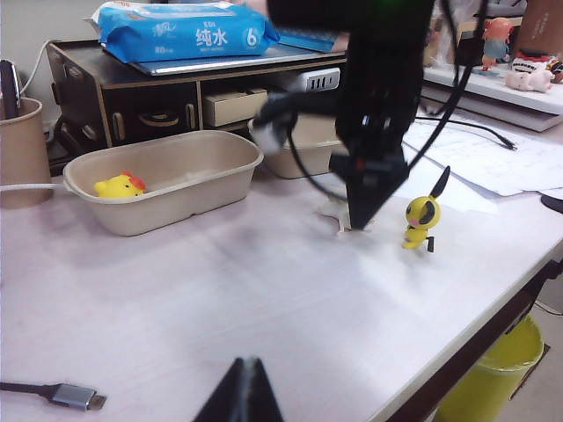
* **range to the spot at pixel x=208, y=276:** 32.9 centimeters.
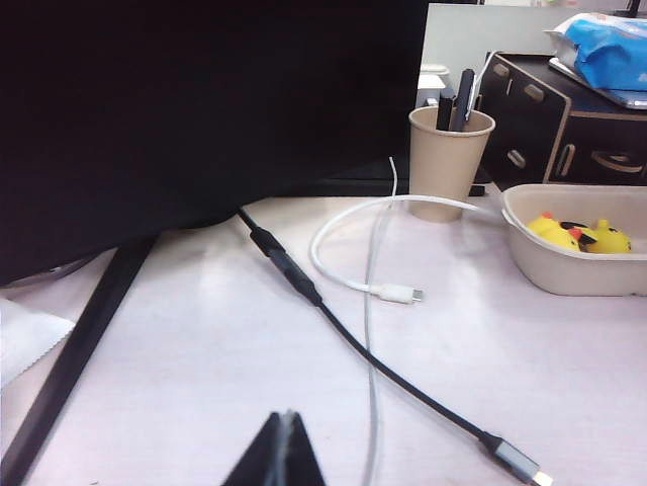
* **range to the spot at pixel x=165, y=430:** 24.8 centimeters.
